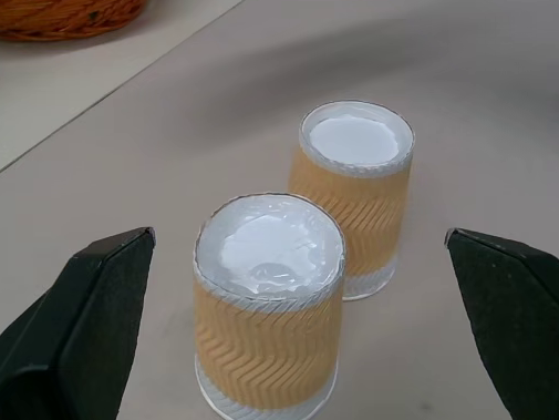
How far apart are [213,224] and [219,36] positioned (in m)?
0.34

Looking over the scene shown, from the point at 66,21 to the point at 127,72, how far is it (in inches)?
3.19

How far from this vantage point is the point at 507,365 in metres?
0.08

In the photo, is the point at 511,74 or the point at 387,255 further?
the point at 511,74

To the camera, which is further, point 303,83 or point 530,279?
point 303,83

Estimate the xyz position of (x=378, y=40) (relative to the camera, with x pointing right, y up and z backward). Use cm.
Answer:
(10.0, 17.3, -45.0)

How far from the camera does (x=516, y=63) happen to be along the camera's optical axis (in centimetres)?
42.4

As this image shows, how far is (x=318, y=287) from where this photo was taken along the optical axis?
5.82 inches

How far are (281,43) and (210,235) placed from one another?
0.33m

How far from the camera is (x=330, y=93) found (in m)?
0.38

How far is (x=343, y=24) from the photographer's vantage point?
0.47 m

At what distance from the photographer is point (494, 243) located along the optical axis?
0.292ft

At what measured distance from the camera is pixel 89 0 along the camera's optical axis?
0.39m

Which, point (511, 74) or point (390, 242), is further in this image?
point (511, 74)

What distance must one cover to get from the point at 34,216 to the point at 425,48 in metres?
0.38

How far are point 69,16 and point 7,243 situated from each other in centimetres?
24.5

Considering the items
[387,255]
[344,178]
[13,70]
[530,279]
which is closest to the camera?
[530,279]

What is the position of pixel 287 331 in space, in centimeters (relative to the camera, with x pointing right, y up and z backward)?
(0.3, -4.2, -15.1)

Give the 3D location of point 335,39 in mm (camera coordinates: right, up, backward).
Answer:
(57, 174, -450)

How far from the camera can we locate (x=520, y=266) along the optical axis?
3.09 inches

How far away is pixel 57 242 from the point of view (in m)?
0.26

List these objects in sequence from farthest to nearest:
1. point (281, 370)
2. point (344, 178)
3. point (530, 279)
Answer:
point (344, 178)
point (281, 370)
point (530, 279)

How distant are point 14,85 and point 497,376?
0.41 metres
